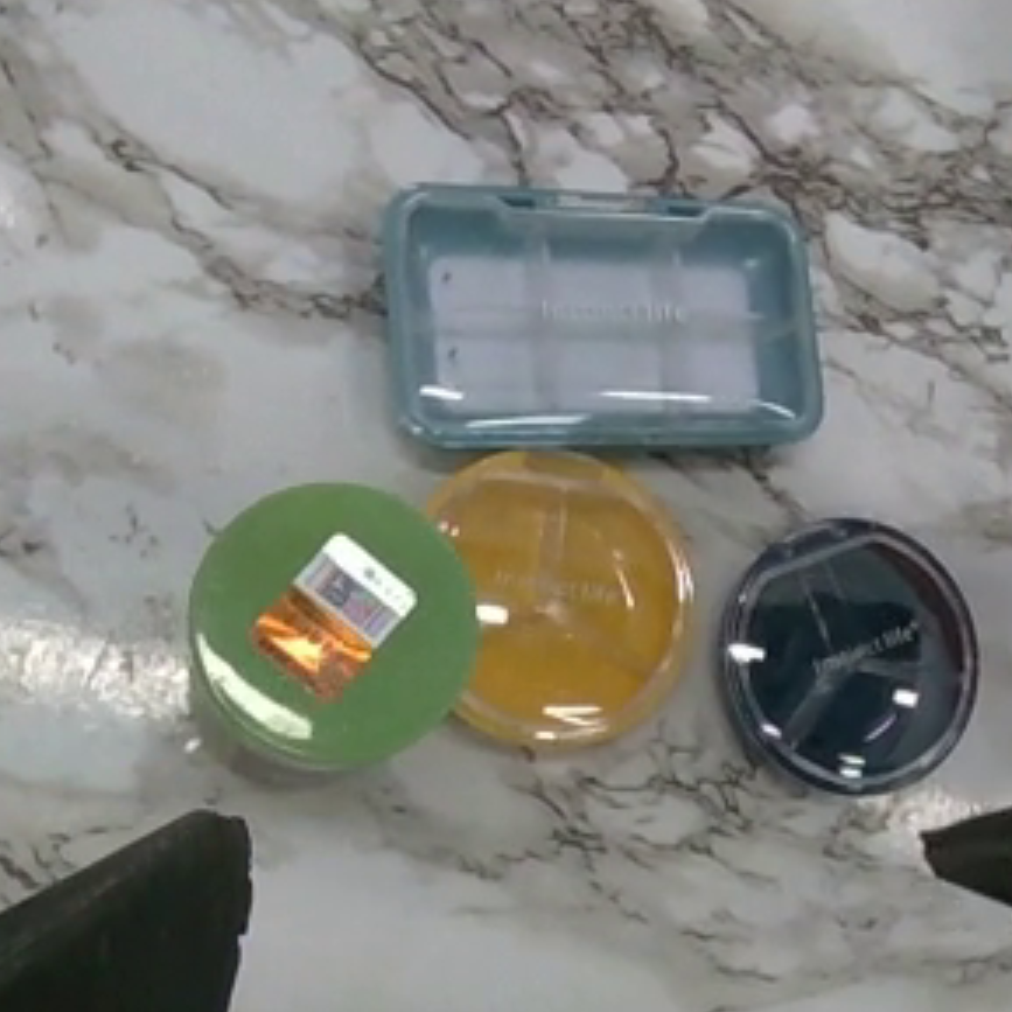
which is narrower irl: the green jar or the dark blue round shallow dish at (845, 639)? green jar
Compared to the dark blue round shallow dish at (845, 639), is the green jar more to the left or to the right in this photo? left
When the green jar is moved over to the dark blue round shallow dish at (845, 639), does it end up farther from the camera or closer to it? farther
